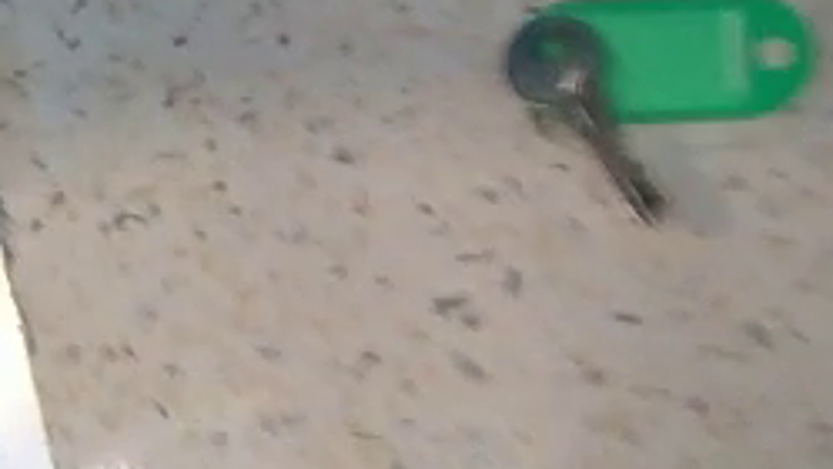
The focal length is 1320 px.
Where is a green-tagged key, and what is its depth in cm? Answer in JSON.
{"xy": [704, 51], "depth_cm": 21.2}
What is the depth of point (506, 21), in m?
0.22
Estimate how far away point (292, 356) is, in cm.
20.6
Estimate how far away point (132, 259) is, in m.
0.22
